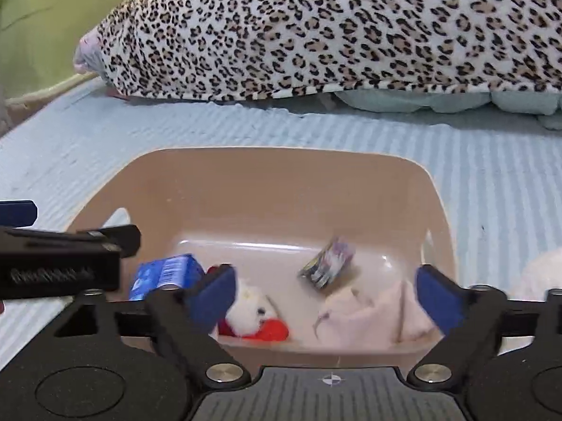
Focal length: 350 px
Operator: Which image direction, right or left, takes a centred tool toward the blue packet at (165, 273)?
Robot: left
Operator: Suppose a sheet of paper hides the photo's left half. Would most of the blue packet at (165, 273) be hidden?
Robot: yes
